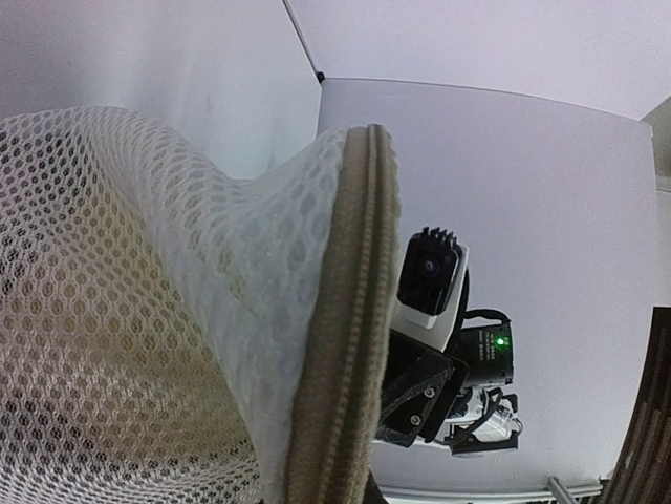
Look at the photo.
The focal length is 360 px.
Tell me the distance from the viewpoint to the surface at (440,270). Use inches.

8.8 in

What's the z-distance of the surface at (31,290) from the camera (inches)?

4.5 in

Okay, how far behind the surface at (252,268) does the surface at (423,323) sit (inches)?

5.7 in

